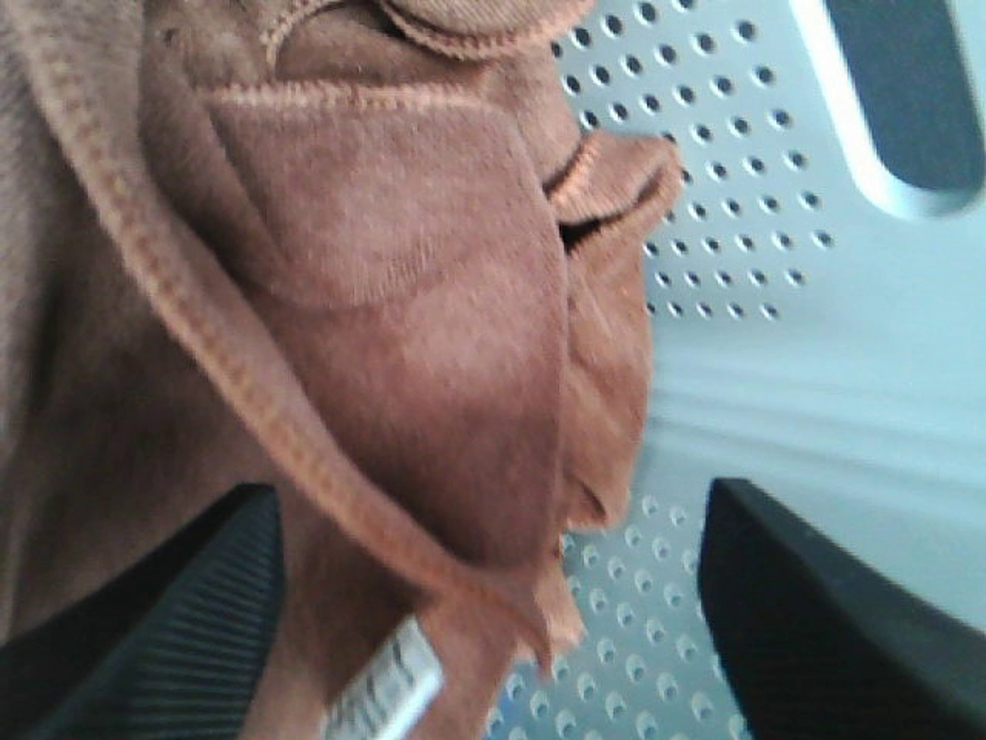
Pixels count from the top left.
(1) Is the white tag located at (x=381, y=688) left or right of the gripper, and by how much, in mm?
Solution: 20 millimeters to the left
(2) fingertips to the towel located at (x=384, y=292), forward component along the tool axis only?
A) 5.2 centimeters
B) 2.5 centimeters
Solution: A)
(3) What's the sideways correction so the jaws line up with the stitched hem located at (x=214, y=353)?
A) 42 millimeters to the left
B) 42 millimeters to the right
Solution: A)
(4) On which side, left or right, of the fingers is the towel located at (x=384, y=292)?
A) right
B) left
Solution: B)
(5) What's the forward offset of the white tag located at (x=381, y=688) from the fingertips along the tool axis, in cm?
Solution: 1.0 centimeters
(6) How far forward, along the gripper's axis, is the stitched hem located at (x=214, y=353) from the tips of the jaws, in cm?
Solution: 0.7 centimeters
